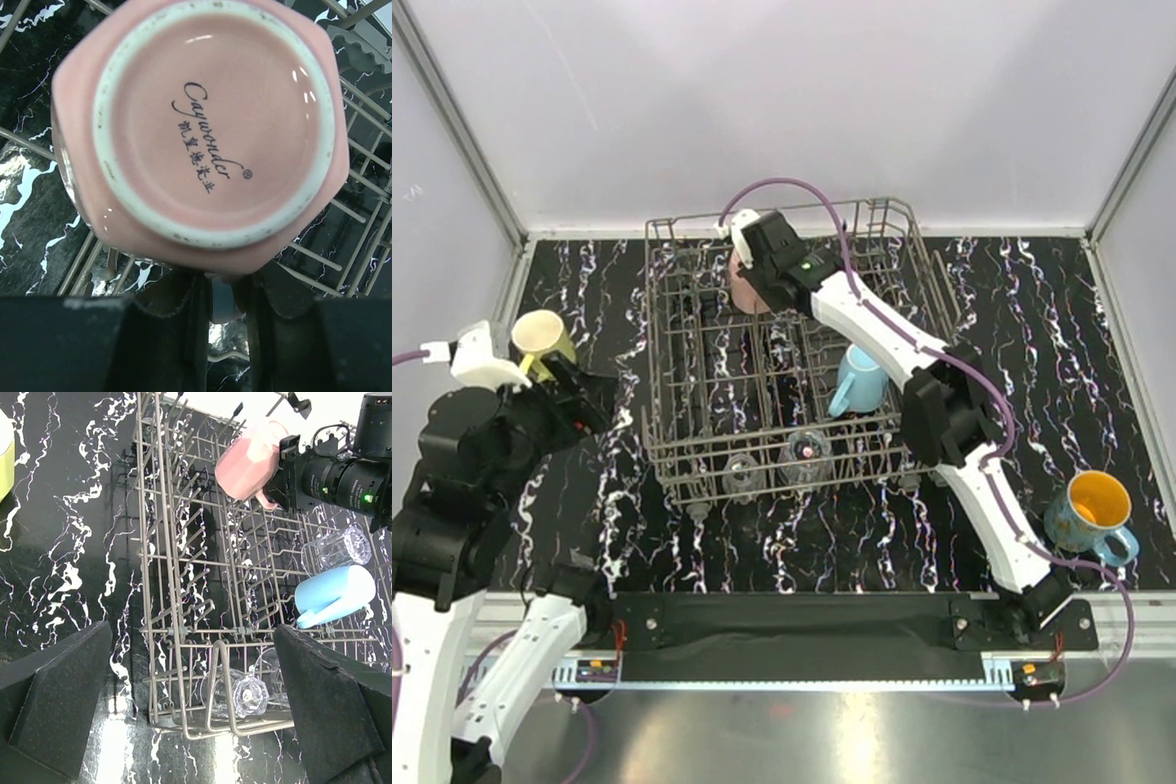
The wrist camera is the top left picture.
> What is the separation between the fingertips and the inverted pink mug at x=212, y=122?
7.5 cm.
